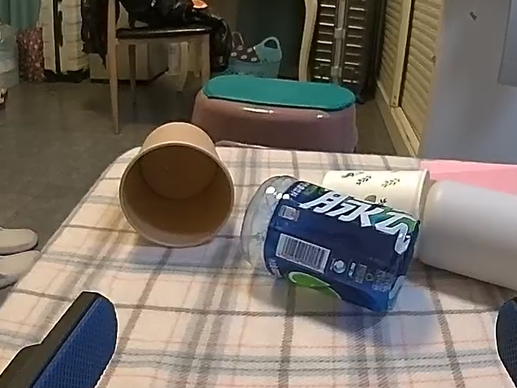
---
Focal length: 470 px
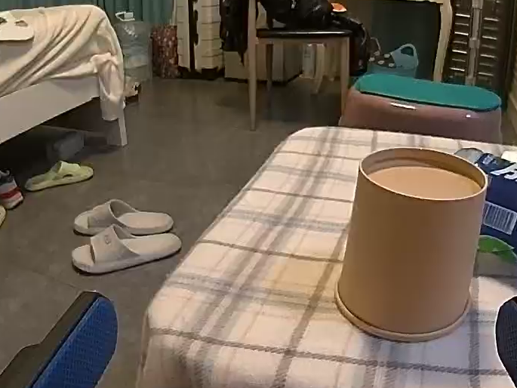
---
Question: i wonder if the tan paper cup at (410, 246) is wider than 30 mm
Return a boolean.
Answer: true

